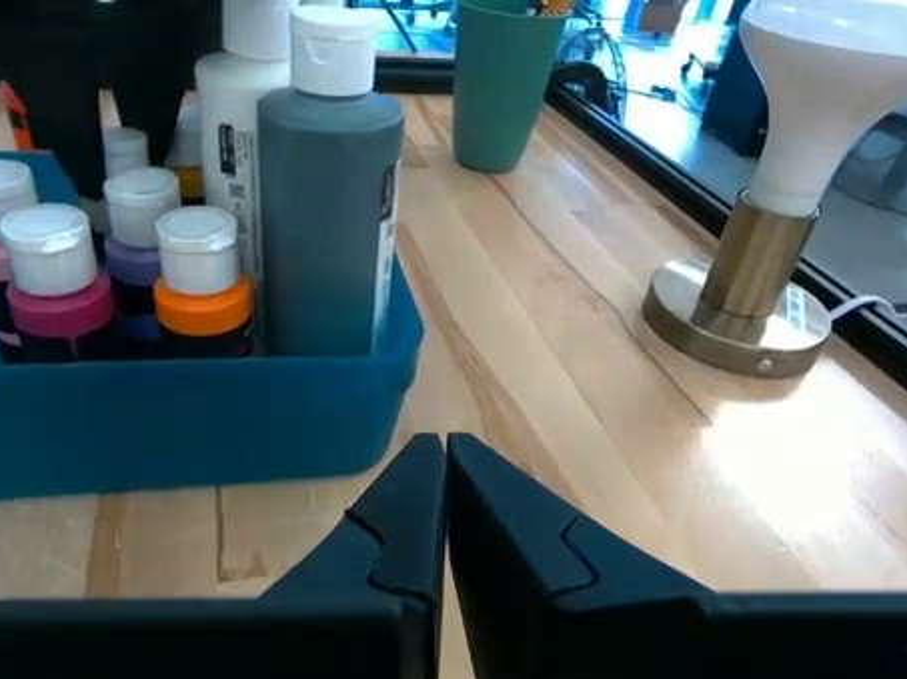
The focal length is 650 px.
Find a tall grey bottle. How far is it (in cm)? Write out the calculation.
Pixel: (329, 127)
Endpoints: (261, 181), (397, 181)
Apparent size = 397 − 261 = 136 px
Actual size ≈ 4.6 cm
Depth = focal length × actual size / apparent size = 650 × 4.6 / 136 = 22.0 cm
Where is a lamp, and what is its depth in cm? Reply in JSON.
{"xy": [849, 57], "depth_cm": 25.6}
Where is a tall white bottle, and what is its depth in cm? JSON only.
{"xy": [245, 71], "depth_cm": 23.3}
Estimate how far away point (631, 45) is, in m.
4.672
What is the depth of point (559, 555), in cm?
6.5
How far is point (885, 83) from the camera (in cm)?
26.1
